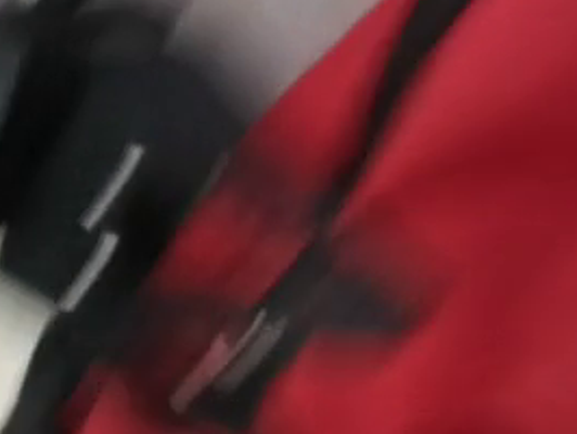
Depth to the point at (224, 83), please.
That's 23.6 centimetres.

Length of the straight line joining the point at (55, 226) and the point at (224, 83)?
4.7 centimetres

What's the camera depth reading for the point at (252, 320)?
22.9 centimetres or so.

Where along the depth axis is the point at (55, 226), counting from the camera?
22.5 centimetres from the camera.

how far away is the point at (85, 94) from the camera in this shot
21.5 centimetres or so.

